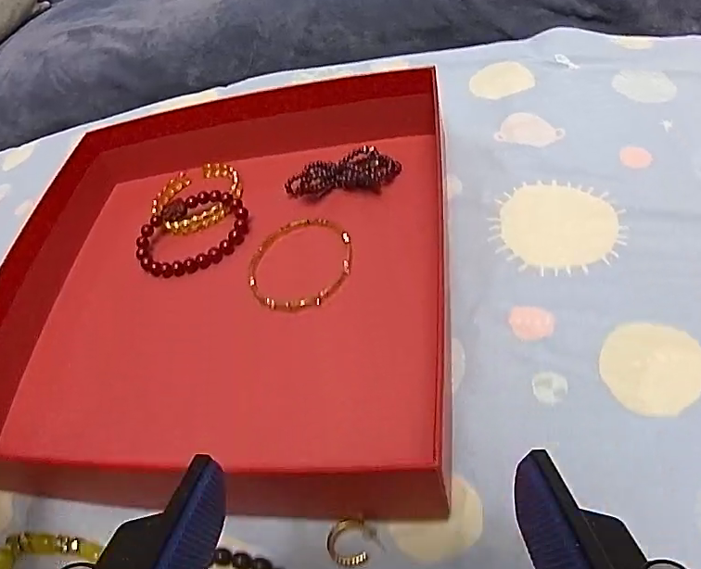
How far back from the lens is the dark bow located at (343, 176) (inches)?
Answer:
It's roughly 12.7 in from the lens.
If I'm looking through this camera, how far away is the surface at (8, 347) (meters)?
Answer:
Looks like 0.280 m.
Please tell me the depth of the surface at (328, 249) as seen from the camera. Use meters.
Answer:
The camera is 0.298 m from the surface at (328, 249).
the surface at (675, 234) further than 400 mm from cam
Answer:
No
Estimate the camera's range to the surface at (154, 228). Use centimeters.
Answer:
The surface at (154, 228) sits about 34.6 cm away.
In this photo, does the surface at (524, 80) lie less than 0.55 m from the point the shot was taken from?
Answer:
Yes
